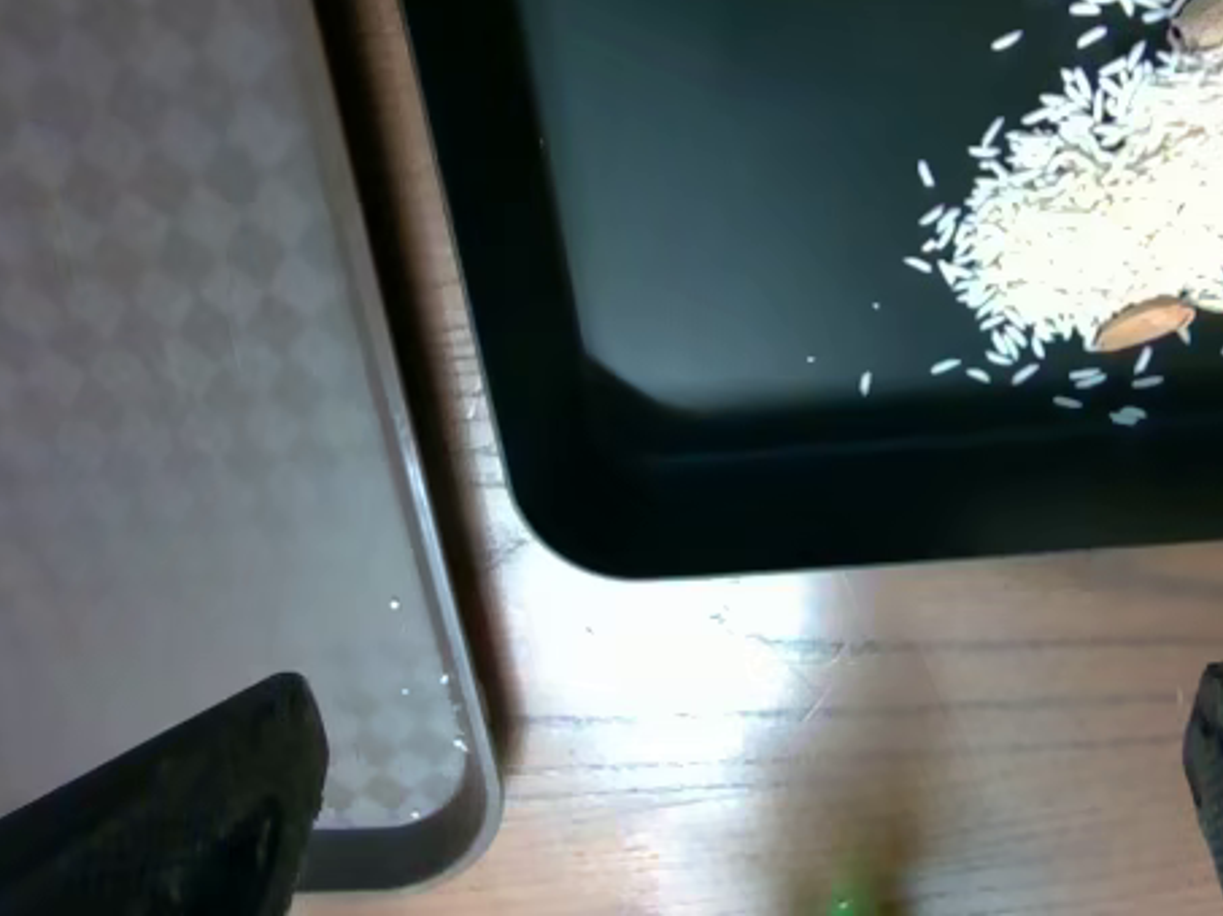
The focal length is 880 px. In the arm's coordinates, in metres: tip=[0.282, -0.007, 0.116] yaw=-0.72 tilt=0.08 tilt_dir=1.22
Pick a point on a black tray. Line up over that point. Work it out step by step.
Black tray: pixel (695, 93)
Where the gripper would land: (754, 386)
Offset right in the picture: about -0.013 m
Offset up in the picture: about 0.067 m
Picture right, in the arm's axes = (cos(yaw), sin(yaw)) = (cos(-0.72), sin(-0.72)) = (0.752, -0.659)
Picture up, in the arm's axes = (-sin(yaw), cos(yaw)) = (0.659, 0.752)
Move = offset right * picture right + offset up * picture up = -0.013 * (0.752, -0.659) + 0.067 * (0.659, 0.752) = (0.034, 0.059) m
Target = tip + move = (0.282, -0.007) + (0.034, 0.059) = (0.316, 0.052) m
Length of the move = sqrt(0.034^2 + 0.059^2) = 0.068 m
Lined up before the move (within 0.02 m)? 0.068 >= 0.02, so no
